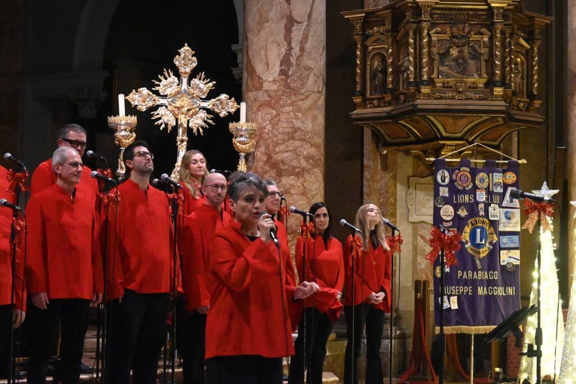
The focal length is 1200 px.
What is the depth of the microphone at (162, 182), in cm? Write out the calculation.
Edge pixels: (152, 184), (170, 180)
Real size across the view: about 14.0 cm
Apparent size = sqrt((170 - 152)^2 + (184 - 180)^2) = 18 px
Distance = focal length * real size / apparent size = 1200 * 14.0 / 18 = 933.3 cm
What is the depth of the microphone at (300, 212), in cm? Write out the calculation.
Edge pixels: (289, 208), (312, 215)
Real size across the view: about 18.7 cm
Apparent size = sqrt((312 - 289)^2 + (215 - 208)^2) = 24 px
Distance = focal length * real size / apparent size = 1200 * 18.7 / 24 = 935.0 cm
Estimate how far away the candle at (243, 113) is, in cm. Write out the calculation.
Edge pixels: (242, 101), (242, 122)
Real size across the view: about 21.2 cm
Apparent size = 122 - 101 = 21 px
Distance = focal length * real size / apparent size = 1200 * 21.2 / 21 = 1211.4 cm
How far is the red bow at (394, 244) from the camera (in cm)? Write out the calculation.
Edge pixels: (395, 234), (395, 253)
Real size across the view: about 15.4 cm
Apparent size = 253 - 234 = 19 px
Distance = focal length * real size / apparent size = 1200 * 15.4 / 19 = 972.6 cm
